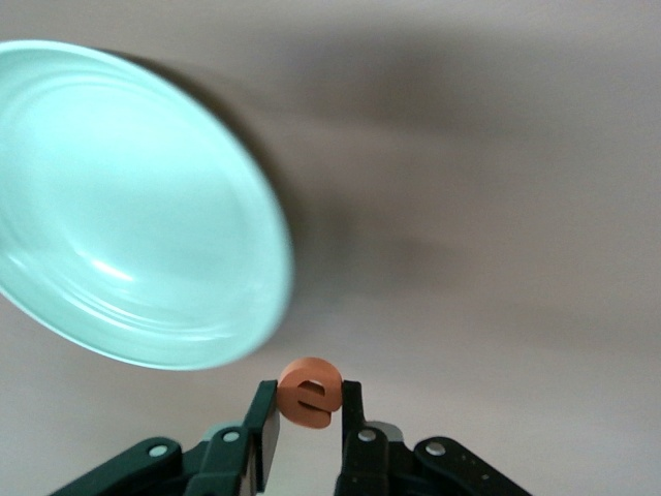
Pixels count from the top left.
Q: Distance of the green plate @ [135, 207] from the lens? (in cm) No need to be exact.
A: Around 23 cm.
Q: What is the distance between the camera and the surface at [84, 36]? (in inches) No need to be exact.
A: Approximately 7 in.
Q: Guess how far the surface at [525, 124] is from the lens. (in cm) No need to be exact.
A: 18 cm from the camera.
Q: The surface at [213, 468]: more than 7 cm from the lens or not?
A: Yes
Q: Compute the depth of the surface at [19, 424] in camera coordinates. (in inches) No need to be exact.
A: Its depth is about 15 in.
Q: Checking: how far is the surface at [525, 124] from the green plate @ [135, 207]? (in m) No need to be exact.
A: Close to 0.21 m.
